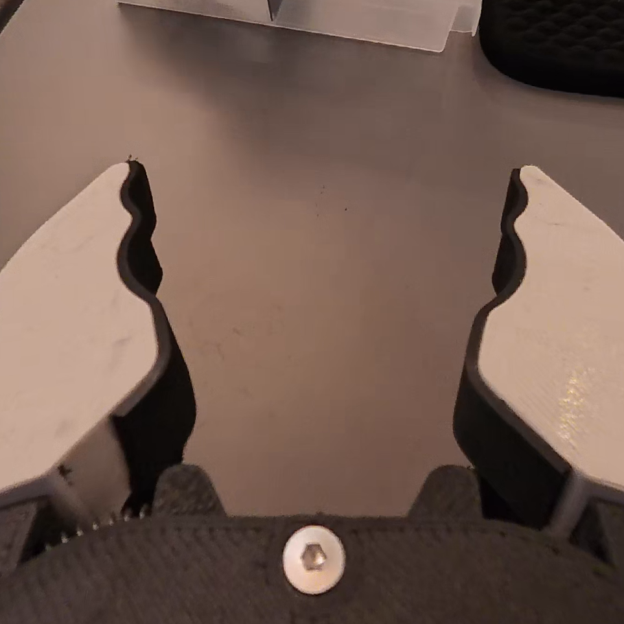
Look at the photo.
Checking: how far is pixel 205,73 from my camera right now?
35.4 centimeters.
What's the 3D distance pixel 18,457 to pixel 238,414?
22.0 centimeters.
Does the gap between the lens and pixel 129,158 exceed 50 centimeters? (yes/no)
No.
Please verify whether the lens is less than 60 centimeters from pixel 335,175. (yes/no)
Yes.
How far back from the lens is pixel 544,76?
32.8 centimeters.
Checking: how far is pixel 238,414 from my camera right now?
28.7 centimeters.
